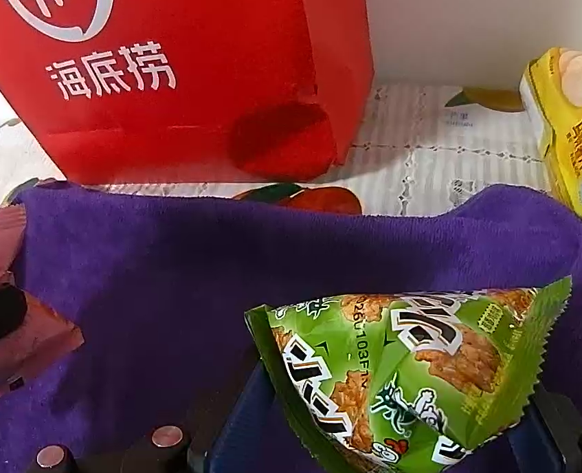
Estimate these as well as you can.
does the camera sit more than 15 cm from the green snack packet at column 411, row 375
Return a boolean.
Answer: False
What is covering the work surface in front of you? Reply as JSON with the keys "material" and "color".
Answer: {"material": "cloth", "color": "purple"}
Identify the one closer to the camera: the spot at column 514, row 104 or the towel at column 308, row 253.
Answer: The towel at column 308, row 253, it seems.
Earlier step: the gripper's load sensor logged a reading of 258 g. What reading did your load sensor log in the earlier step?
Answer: The load sensor logged a reading of 258 g.
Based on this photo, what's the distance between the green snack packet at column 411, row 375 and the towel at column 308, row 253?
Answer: Just about 10.5 cm.
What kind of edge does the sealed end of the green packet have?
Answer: A zigzag, serrated edge
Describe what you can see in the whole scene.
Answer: A green snack packet is in the foreground, in front of a purple cloth, with part of a pinkish-red item at the left edge. Behind the cloth, a red bag with white Chinese lettering stands on a pale patterned covering. A yellow package is partly visible at the right edge.
